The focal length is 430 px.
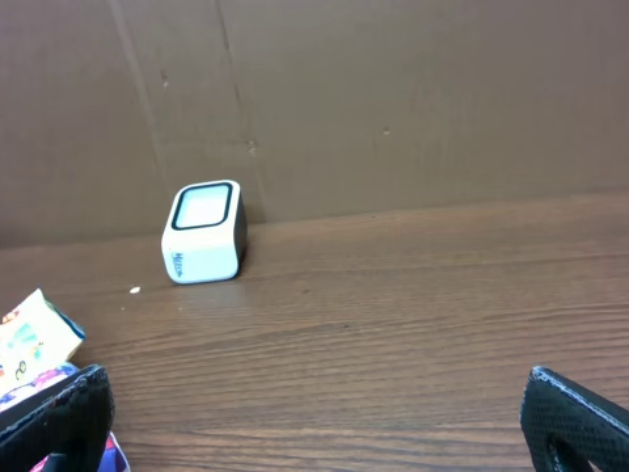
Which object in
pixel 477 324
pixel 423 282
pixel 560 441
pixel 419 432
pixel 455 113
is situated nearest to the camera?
pixel 560 441

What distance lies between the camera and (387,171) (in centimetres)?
60.9

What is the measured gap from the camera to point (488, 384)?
1.044ft

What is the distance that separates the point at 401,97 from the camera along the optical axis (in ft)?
1.849

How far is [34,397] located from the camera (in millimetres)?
76

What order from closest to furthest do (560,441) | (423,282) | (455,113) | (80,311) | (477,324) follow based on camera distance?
(560,441)
(477,324)
(423,282)
(80,311)
(455,113)

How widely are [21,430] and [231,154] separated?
584mm

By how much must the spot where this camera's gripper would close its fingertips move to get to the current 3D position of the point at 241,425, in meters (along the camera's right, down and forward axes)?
(-0.055, 0.108, 0.225)

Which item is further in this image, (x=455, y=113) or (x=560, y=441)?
(x=455, y=113)

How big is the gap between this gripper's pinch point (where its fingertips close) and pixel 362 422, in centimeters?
23.5

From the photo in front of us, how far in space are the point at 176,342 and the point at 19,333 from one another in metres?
0.152

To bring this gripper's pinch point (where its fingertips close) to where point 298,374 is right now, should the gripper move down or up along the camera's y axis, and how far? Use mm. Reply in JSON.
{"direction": "down", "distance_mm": 82}

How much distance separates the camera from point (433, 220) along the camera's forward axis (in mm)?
580

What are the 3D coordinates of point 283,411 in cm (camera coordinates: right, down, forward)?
(-2.4, 13.4, 32.6)

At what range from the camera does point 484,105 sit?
0.555 m

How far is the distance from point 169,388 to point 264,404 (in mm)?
92

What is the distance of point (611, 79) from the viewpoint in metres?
0.523

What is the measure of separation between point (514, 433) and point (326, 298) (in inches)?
8.71

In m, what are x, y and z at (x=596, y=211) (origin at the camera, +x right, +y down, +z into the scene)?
(0.356, -0.031, 0.532)

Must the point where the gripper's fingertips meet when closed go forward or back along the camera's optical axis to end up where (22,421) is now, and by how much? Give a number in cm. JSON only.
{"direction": "back", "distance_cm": 2.7}

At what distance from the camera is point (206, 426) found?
323mm

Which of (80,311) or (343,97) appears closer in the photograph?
(80,311)

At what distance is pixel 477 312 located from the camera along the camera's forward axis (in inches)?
15.54

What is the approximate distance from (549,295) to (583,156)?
0.272m

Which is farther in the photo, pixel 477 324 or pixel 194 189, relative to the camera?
pixel 194 189

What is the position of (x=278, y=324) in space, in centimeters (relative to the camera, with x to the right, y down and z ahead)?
(-3.6, 8.8, 42.5)

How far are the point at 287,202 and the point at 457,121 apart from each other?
268 millimetres
